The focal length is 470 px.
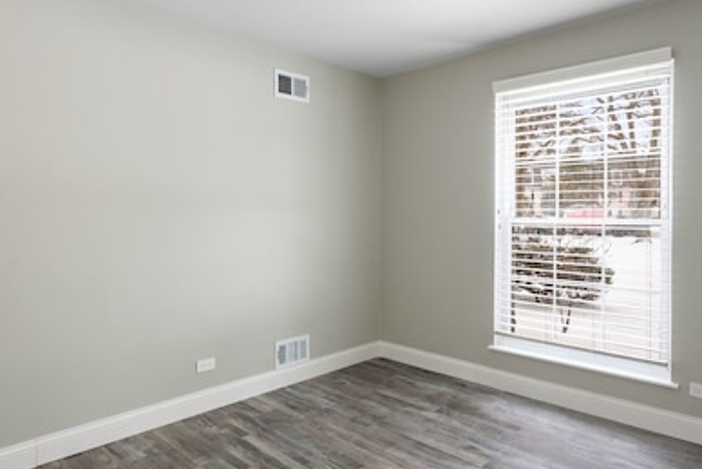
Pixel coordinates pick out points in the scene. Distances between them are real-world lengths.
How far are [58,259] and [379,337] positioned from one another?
2.70 meters

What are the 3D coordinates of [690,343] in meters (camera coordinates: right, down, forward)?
(2.00, 0.64, 2.61)

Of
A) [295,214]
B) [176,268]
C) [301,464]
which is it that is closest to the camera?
[301,464]

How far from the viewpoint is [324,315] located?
13.4 ft

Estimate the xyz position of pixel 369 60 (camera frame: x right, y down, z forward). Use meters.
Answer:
(0.18, -1.46, 3.91)

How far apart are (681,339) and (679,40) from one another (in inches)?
69.9

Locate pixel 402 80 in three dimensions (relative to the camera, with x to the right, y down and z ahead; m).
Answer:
(0.49, -1.41, 4.23)

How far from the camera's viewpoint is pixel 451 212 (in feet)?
12.7

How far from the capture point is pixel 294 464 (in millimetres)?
2610

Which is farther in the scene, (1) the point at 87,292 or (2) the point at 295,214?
(2) the point at 295,214

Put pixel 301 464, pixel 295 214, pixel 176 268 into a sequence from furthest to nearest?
1. pixel 295 214
2. pixel 176 268
3. pixel 301 464

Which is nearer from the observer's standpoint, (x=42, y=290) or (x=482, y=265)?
(x=42, y=290)

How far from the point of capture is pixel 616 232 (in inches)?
115

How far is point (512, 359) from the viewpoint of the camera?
3479mm

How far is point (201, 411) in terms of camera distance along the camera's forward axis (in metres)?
3.31

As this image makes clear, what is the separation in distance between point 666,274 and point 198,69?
326 centimetres

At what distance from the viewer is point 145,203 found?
3.05 metres

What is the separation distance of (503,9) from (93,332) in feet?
10.3

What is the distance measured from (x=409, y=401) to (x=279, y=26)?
2.77 m

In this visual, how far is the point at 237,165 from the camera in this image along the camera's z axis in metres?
3.46

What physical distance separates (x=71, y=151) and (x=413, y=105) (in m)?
2.60

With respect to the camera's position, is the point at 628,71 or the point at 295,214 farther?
the point at 295,214

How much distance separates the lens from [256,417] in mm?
3220
